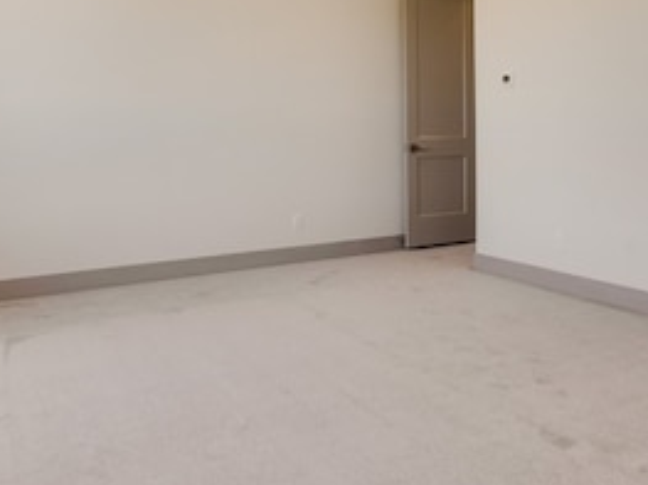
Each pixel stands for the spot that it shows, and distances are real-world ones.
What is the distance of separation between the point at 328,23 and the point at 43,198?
8.62ft

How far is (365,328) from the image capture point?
3.71 m

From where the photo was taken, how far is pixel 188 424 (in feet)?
8.54

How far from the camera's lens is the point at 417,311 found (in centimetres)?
402

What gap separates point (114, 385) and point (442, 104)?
398 cm

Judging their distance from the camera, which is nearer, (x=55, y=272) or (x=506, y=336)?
(x=506, y=336)

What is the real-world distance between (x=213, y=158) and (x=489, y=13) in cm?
242

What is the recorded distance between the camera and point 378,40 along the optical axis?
560 cm

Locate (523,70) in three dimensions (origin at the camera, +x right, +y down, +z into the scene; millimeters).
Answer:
(1474, -1276, 4554)

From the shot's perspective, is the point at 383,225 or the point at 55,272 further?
the point at 383,225

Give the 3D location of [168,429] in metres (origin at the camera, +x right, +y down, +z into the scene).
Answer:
(-0.56, 0.66, 2.57)

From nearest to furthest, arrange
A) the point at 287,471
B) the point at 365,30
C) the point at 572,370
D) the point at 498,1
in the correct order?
the point at 287,471, the point at 572,370, the point at 498,1, the point at 365,30

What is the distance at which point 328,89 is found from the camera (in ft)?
17.8

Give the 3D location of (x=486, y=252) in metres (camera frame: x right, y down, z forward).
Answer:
(1.28, 0.05, 5.07)

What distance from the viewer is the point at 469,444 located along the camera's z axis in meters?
2.38

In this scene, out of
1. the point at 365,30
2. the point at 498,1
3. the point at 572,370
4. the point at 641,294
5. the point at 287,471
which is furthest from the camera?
the point at 365,30

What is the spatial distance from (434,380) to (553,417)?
1.80 feet

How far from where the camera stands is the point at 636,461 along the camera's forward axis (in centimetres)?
224

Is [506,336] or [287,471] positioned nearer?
[287,471]

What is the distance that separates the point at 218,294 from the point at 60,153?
1441 millimetres

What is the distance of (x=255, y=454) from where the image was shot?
2367 millimetres

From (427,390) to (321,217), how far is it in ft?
9.47

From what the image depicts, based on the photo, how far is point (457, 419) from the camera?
2.57m
